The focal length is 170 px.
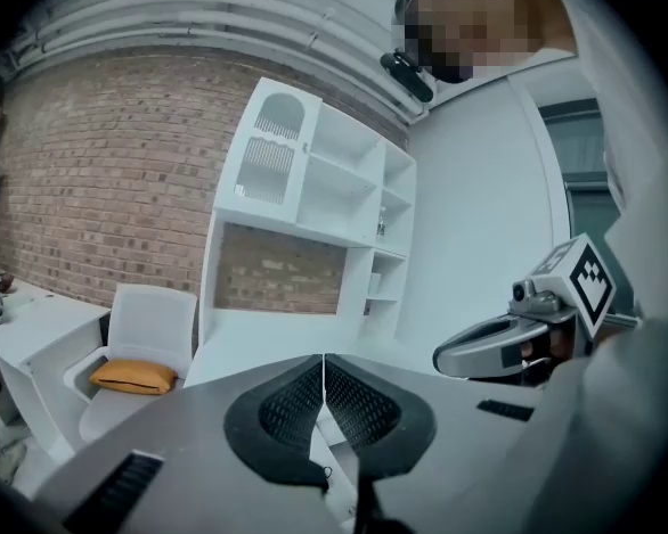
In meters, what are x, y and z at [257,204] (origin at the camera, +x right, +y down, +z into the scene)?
(-0.264, -0.220, 0.546)

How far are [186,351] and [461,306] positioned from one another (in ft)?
4.82

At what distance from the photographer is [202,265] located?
71.7cm

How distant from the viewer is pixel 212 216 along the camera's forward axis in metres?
0.49

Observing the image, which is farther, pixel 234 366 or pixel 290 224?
pixel 290 224

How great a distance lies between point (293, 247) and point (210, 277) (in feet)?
1.55

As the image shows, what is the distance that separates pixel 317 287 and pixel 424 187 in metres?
1.14

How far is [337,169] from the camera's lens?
0.74m

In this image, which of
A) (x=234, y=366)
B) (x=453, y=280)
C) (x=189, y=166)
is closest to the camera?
(x=234, y=366)

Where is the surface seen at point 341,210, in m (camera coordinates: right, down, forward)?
(0.046, -0.341, 1.004)

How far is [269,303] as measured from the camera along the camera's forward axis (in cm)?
90.1

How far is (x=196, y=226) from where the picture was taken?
0.69 m

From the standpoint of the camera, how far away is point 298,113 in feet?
1.96

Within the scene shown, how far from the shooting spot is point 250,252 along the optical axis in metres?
0.83

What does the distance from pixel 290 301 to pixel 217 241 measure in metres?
0.51

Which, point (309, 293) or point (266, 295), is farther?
point (309, 293)

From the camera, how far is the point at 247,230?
816 mm

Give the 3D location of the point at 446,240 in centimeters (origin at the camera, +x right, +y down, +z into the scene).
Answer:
(74.5, -17.7, 103.8)

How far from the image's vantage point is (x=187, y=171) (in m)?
0.64

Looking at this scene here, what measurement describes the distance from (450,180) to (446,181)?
3.6cm

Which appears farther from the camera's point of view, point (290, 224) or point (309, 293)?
point (309, 293)

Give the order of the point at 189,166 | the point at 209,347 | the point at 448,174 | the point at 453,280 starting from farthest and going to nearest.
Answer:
the point at 448,174 → the point at 453,280 → the point at 189,166 → the point at 209,347

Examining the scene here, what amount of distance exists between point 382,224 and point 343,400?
3.113 feet
